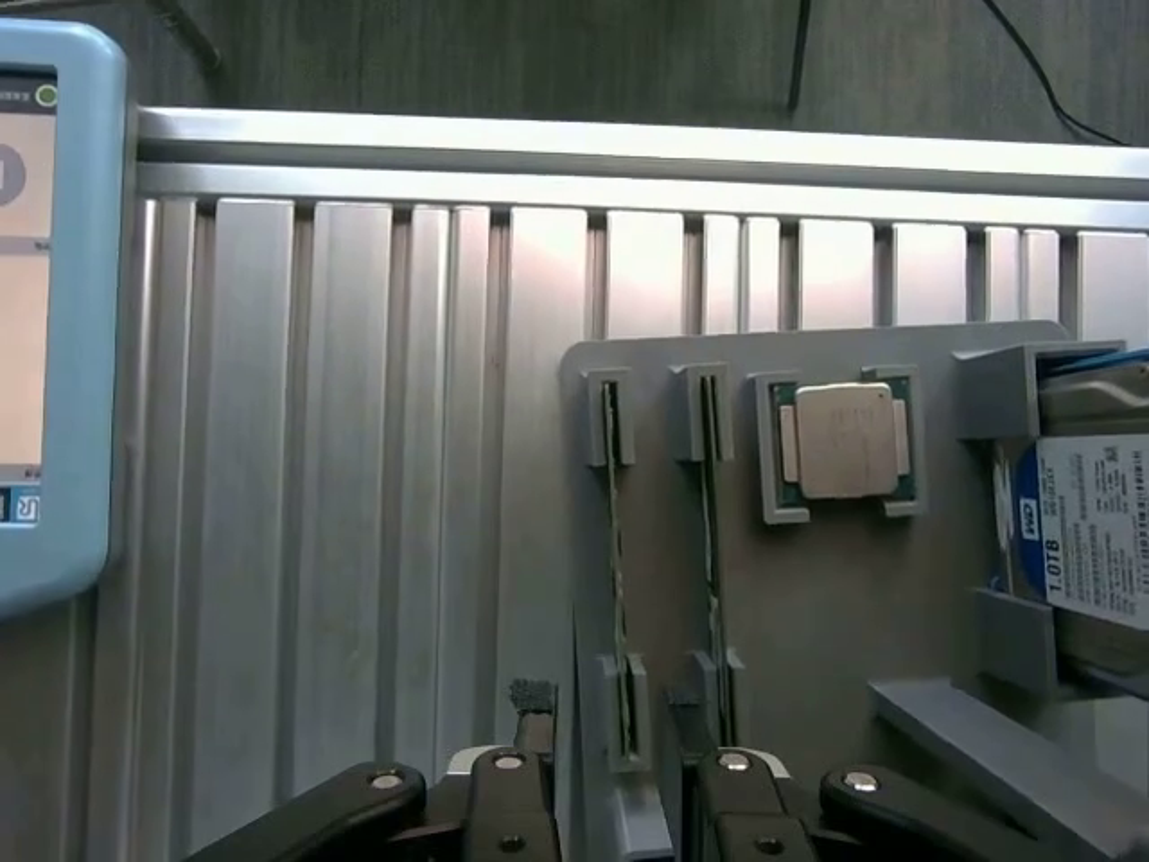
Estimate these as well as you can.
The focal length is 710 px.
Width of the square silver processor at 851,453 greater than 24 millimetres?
Yes
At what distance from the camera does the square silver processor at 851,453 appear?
26.8 centimetres
